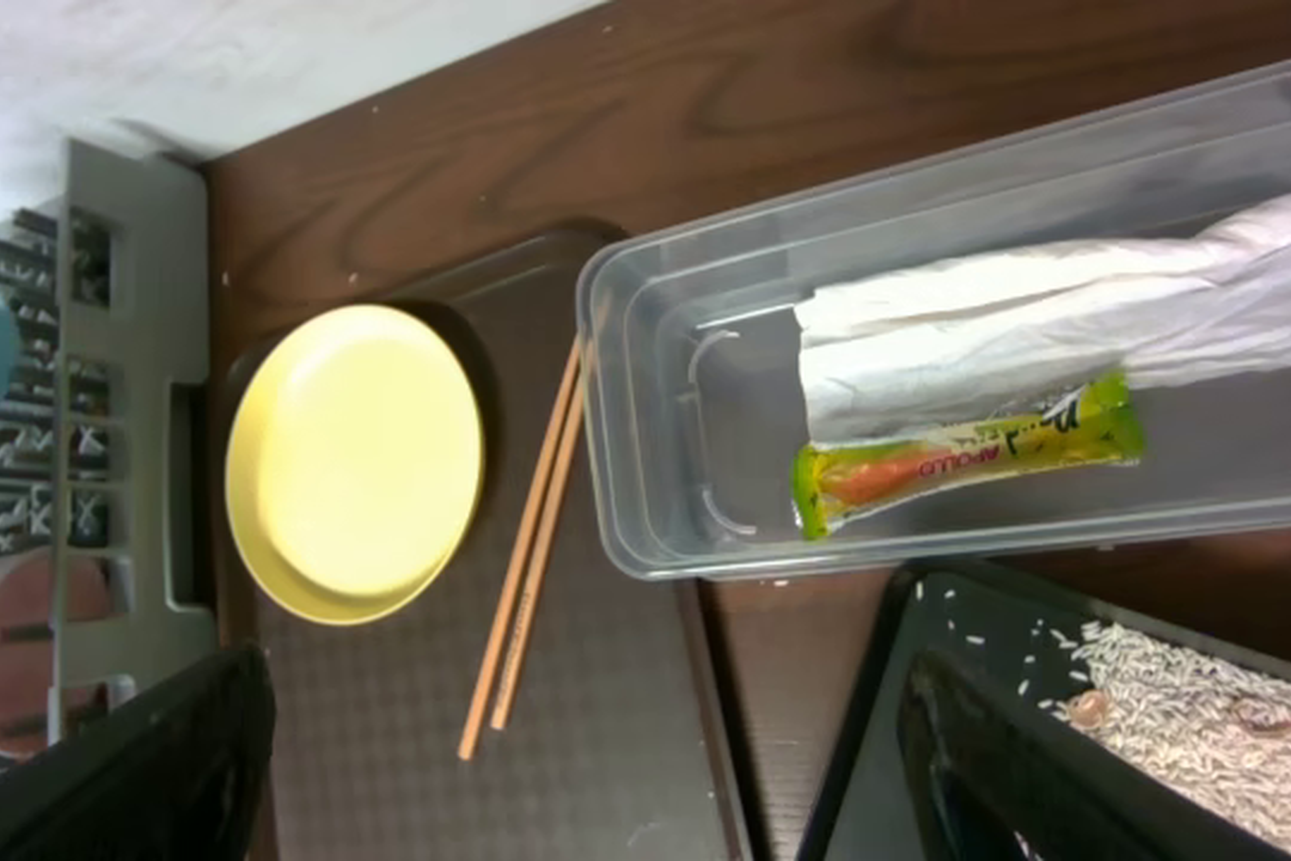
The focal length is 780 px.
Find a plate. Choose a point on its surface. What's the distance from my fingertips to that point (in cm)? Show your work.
Where the fingertips would meet: at (574, 712), depth: about 9.5 cm
Plate: at (357, 426), depth: about 47.3 cm
Forward = object depth - fingertip depth = 47.3 - 9.5 = 37.8 cm
Right of the fingertips: about -13.3 cm
Down from the fingertips: about -3.5 cm
Distance = sqrt(forward^2 + right^2 + down^2) = sqrt(37.8^2 + (-13.3)^2 + (-3.5)^2) = 40.2 cm
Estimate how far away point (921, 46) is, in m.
0.373
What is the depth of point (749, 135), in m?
0.403
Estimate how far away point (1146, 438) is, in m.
0.304
